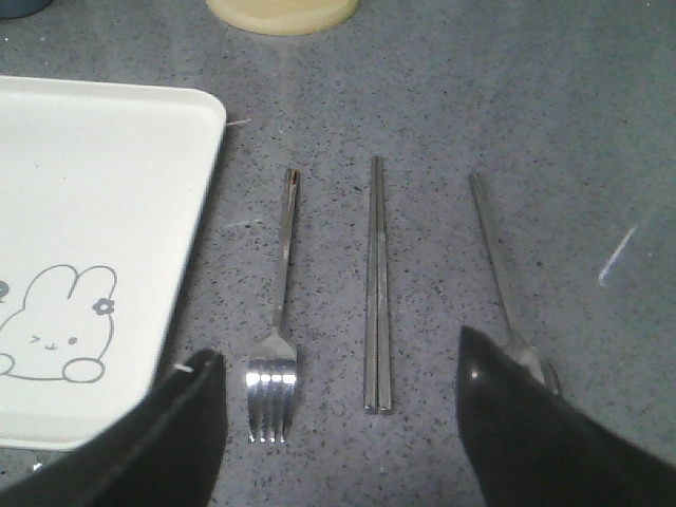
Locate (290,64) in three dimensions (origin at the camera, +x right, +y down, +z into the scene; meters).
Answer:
(-0.037, -0.151, 0.446)

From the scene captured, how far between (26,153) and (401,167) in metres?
0.260

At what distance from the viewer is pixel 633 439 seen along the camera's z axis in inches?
10.09

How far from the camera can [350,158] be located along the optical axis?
375 mm

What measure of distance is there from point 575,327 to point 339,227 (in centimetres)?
14.9

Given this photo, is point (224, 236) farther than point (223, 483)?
Yes

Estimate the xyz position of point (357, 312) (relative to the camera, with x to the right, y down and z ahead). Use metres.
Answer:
(0.013, 0.040, 0.295)

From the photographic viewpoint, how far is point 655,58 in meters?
0.474

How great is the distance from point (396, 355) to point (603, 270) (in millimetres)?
144

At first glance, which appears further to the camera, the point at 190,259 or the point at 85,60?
the point at 85,60

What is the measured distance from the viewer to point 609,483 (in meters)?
0.064

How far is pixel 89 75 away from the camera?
1.393ft

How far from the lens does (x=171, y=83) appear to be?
0.422 metres

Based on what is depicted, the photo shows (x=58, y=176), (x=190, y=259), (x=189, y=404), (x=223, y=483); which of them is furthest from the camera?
(x=58, y=176)

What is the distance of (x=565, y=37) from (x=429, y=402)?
1.288 feet

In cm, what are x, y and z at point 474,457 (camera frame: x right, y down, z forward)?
(2.9, 4.4, 10.7)

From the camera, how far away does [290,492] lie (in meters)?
0.236

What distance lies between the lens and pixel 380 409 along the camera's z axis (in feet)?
0.853

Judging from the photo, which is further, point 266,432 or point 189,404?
point 266,432

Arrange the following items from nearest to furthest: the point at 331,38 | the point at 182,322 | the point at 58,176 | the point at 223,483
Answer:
the point at 223,483, the point at 182,322, the point at 58,176, the point at 331,38

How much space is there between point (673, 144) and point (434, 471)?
31.8 cm

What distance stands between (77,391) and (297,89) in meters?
0.275

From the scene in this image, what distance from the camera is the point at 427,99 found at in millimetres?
422
